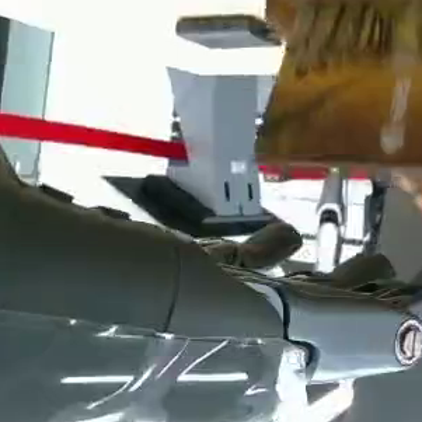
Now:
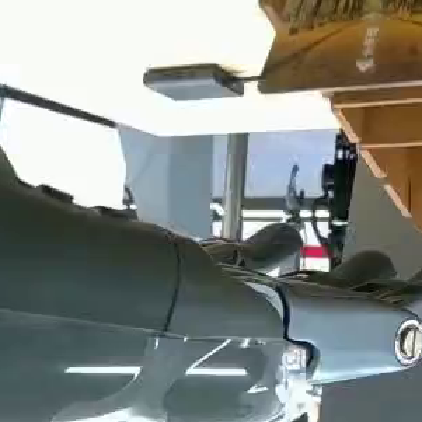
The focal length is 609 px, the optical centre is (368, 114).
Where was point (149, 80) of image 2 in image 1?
[181, 29]
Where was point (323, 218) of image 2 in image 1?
hidden
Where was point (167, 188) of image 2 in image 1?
[212, 116]
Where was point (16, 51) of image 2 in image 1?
out of view
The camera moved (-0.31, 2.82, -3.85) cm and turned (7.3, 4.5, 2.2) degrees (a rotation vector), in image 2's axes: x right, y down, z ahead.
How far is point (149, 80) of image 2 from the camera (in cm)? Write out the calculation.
In image 1: (181, 29)
Lens distortion: small
Corrected for the turn = (181, 29) rotated by (-7.3, -4.5, -2.2) degrees = (127, 114)
Shift in y = 114 - 80 = 34 px
Pixels from centre = 114 - 114 = 0 px
Depth = (focal length * move down - pixels from centre * move ahead) / shift = (609 * 2.82 - 0 * (-3.85)) / 34 = (1717.38 - 0) / 34 = 1717.38 / 34 = 50.5 cm
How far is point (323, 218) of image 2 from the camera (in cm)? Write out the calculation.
In image 1: hidden, so can't triangulate
Depth ~ 242.0 cm
